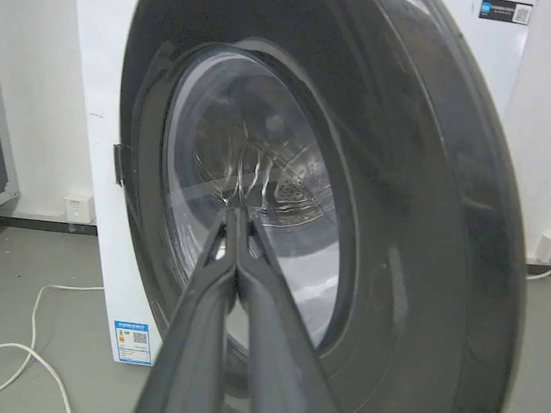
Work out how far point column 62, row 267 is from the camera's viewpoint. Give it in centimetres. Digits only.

95.6

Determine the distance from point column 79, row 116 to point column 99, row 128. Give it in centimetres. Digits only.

67.8

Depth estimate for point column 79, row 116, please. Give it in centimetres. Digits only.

98.8

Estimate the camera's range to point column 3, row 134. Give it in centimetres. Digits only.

98.4

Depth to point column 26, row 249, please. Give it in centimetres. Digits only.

103.2

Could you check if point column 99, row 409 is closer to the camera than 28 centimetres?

No.

